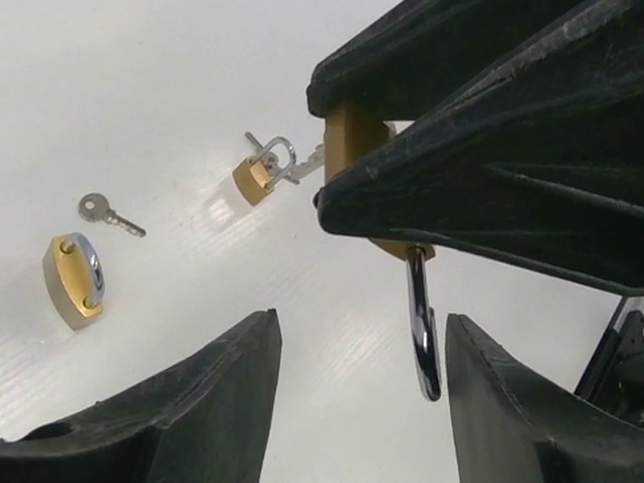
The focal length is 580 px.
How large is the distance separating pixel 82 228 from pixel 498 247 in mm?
312

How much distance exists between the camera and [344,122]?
0.474 ft

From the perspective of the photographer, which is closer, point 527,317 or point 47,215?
point 47,215

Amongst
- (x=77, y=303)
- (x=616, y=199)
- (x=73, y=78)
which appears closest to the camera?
(x=616, y=199)

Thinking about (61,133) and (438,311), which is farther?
(438,311)

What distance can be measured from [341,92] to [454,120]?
45mm

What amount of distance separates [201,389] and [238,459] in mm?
18

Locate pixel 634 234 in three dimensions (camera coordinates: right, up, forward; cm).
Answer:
(6.9, 0.2, 12.0)

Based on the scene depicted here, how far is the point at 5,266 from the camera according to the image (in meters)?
0.348

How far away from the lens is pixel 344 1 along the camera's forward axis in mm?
569

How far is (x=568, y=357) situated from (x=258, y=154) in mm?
388

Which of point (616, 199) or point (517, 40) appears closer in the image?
point (616, 199)

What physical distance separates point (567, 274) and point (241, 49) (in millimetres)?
413

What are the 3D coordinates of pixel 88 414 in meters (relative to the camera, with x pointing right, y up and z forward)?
(-0.033, -0.025, 0.086)

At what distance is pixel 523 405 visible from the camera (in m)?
0.081

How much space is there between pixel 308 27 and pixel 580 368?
44.1 centimetres

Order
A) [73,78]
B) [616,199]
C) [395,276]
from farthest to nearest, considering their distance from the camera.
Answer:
[395,276] > [73,78] > [616,199]

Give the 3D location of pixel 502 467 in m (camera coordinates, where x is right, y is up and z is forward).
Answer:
(0.021, -0.027, 0.066)

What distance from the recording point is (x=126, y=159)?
40.5 centimetres

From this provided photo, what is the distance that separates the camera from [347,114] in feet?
0.479

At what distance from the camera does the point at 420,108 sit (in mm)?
151

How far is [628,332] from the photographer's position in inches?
25.18

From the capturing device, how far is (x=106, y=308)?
1.207ft
